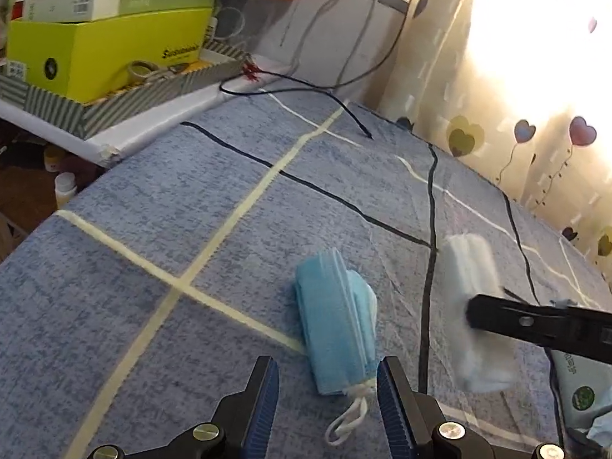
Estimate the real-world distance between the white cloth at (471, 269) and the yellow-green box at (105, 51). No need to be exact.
Estimated: 15 inches.
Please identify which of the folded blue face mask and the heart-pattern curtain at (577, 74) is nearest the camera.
Should be the folded blue face mask.
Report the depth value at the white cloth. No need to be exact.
8 inches from the camera.
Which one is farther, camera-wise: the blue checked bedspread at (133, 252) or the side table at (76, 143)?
The side table lies farther out.
